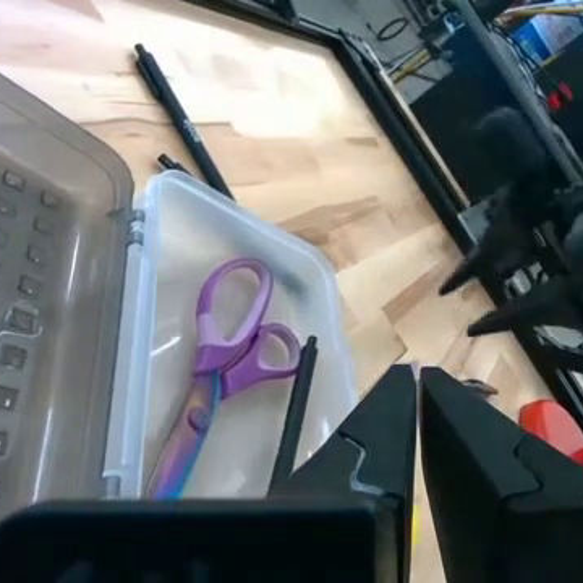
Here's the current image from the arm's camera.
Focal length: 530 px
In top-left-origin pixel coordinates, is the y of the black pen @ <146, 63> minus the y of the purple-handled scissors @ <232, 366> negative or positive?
negative
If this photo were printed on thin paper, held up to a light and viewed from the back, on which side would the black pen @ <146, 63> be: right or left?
right
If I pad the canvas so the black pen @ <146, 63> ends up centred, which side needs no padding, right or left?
right
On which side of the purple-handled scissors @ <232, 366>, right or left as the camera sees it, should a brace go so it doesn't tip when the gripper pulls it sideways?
right
